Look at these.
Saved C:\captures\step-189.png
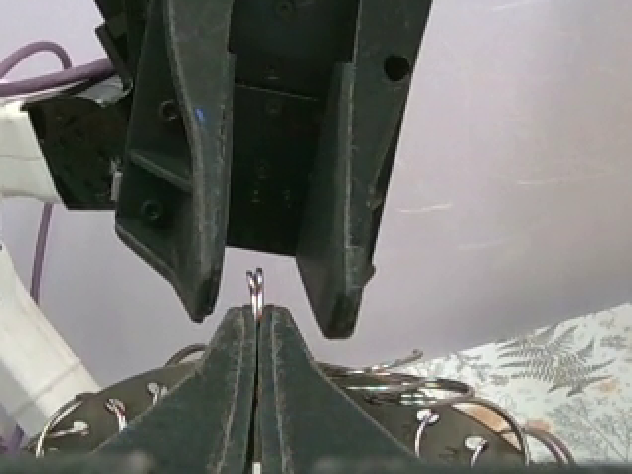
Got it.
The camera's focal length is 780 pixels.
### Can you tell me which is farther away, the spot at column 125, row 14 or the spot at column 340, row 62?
Looks like the spot at column 125, row 14.

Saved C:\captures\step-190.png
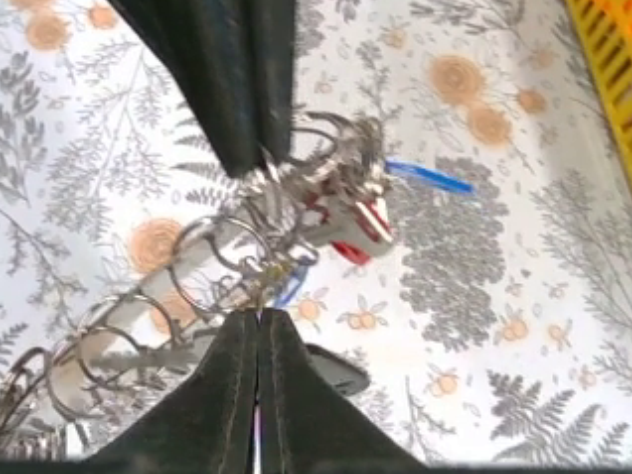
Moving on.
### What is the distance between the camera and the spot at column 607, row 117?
560 millimeters from the camera.

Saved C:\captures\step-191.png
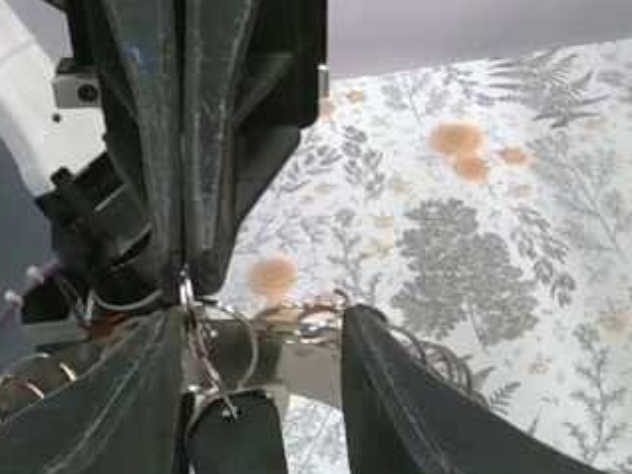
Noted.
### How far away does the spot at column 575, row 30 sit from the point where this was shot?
About 850 millimeters from the camera.

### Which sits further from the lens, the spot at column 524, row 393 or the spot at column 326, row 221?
The spot at column 326, row 221 lies farther out.

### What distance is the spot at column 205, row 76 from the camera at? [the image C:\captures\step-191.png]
165 millimeters, roughly.

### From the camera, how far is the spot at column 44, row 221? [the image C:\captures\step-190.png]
It's roughly 475 millimeters from the lens.

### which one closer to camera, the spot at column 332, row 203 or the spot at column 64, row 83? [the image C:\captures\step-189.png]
That would be the spot at column 332, row 203.

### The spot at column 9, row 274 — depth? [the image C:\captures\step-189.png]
Its depth is about 541 millimeters.

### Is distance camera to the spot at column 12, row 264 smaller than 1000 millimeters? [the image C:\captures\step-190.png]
Yes.

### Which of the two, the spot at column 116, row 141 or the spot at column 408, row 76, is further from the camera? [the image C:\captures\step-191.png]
It's the spot at column 408, row 76.

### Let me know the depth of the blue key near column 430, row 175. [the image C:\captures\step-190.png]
Close to 524 millimeters.

